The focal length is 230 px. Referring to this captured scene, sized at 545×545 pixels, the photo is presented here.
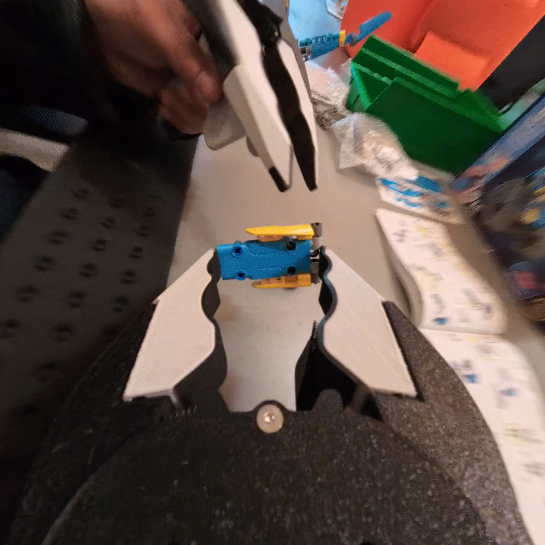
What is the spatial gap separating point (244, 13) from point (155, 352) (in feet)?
0.65

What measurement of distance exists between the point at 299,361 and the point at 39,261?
0.20 m

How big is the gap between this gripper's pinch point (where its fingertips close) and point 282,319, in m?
0.08

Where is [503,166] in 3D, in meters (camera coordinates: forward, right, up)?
(0.391, 0.396, 0.182)

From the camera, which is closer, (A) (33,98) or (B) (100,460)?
(B) (100,460)

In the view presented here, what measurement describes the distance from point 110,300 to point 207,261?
0.291 ft

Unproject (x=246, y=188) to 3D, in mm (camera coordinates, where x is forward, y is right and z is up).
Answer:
(283, -32, 104)

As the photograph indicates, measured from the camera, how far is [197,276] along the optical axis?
10.5 centimetres

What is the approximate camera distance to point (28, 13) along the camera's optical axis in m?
0.15

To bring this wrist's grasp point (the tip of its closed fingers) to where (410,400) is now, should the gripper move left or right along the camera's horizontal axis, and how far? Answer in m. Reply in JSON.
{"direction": "right", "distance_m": 0.037}

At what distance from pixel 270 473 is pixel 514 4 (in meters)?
0.83

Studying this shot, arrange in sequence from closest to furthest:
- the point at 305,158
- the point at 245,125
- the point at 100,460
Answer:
the point at 100,460 → the point at 245,125 → the point at 305,158

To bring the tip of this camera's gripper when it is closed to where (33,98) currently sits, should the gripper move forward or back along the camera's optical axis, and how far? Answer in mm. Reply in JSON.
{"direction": "forward", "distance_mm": 43}

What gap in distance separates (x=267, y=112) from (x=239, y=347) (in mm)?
164

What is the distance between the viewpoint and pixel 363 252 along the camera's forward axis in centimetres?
29.2

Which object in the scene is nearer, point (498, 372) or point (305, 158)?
point (305, 158)

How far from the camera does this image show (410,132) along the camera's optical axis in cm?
43.2

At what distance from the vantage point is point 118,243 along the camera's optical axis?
0.570ft

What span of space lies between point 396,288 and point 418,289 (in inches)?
0.89

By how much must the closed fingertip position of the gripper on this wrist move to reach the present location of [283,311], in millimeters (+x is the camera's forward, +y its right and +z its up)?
(64, 11, -52)

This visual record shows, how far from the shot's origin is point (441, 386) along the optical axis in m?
0.06

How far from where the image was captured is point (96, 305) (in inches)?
5.89

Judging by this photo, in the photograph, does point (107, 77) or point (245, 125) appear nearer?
point (245, 125)

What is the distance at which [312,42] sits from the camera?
334 millimetres

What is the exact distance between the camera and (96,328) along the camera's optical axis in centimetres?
14.4

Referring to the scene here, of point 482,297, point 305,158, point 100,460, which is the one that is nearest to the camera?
point 100,460

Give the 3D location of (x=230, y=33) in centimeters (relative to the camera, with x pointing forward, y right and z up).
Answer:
(11.5, -2.1, 12.0)
